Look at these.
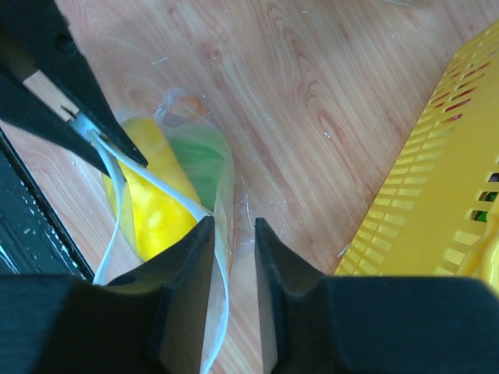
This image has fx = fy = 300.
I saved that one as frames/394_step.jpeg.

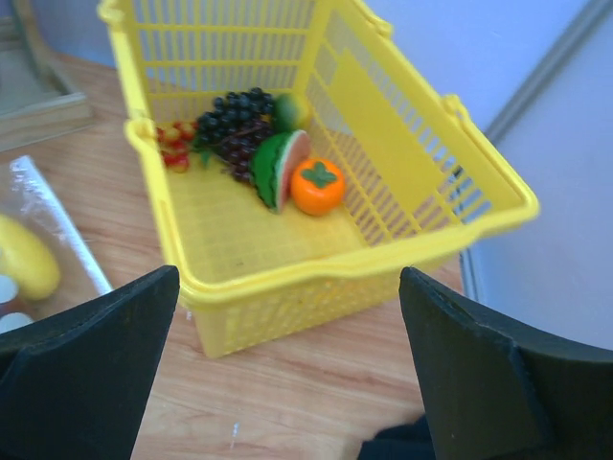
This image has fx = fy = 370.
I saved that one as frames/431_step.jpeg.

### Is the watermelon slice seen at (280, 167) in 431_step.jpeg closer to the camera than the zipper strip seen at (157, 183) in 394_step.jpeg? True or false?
false

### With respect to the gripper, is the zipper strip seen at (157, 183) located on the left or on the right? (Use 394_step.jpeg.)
left

